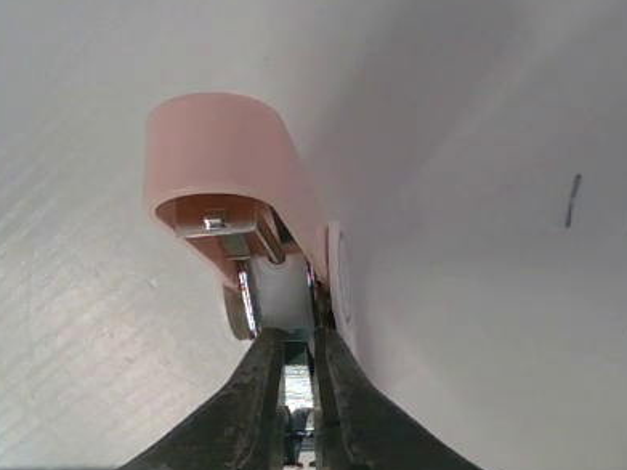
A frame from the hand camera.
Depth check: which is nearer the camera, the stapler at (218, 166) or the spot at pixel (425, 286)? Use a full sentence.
Of the stapler at (218, 166) and the spot at pixel (425, 286), the camera is closer to the stapler at (218, 166).

